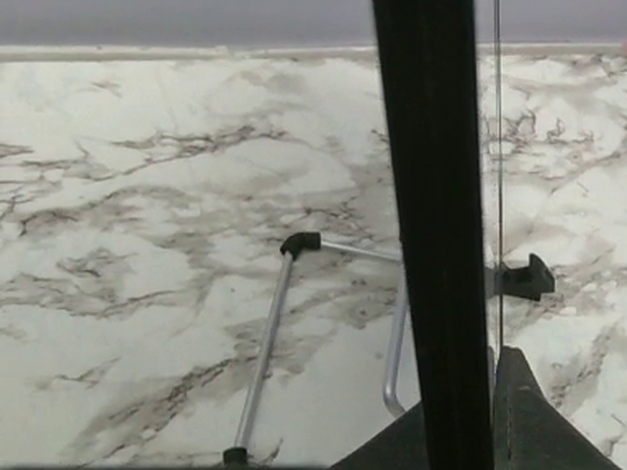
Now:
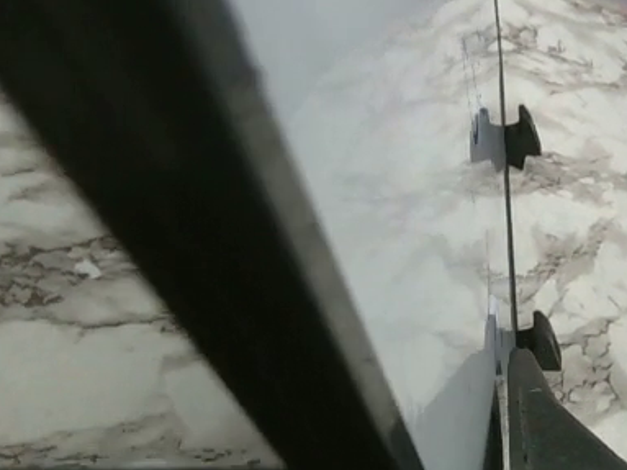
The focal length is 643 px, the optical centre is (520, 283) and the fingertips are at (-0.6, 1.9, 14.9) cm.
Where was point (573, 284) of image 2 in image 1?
[578, 412]
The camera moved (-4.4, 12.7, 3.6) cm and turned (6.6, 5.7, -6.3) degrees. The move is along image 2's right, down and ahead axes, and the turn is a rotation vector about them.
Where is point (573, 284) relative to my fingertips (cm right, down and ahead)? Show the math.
In image 1: (578, 412)
Lens distortion: small
Corrected for the turn = (578, 412) rotated by (-6.6, -5.7, 6.3) degrees = (496, 493)
Disparity in y = 493 − 284 = 209 px
Pixels from centre = 493 − 283 = 210 px
Depth = (focal length × move down − pixels from centre × move ahead) / disparity = (643 × 12.7 − 210 × 3.6) / 209 = (8166.1 − 756) / 209 = 7410.1 / 209 = 35.5 cm
Right of the camera = (x − centre x) × depth / focal length = (573 − 520) × 35.5 / 643 = 2.9 cm
Down from the camera = (y − centre y) × depth / focal length = (284 − 283) × 35.5 / 643 = 0.1 cm
From the fingertips = (right, down, depth) − fingertips = (2.9, 0.1, 35.5) − (-0.6, 1.9, 14.9) = (3.5, -1.8, 20.6) cm
Between the fingers? no
